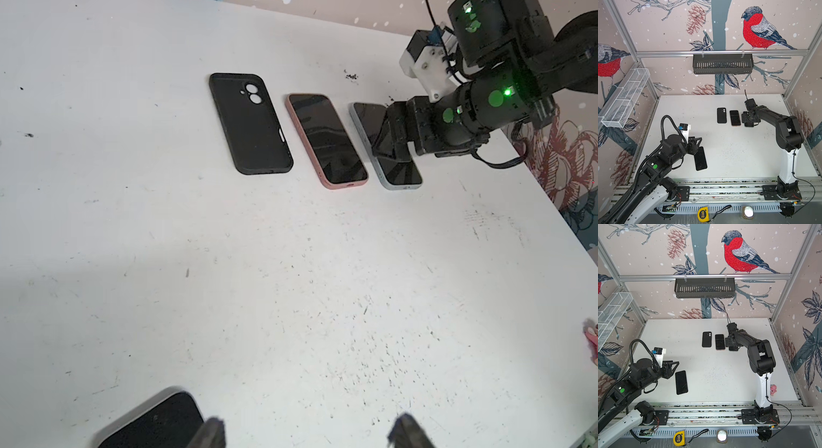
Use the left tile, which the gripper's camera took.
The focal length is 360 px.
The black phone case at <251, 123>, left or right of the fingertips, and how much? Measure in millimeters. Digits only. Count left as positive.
65

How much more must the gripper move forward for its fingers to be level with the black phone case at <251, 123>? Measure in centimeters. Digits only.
40.3

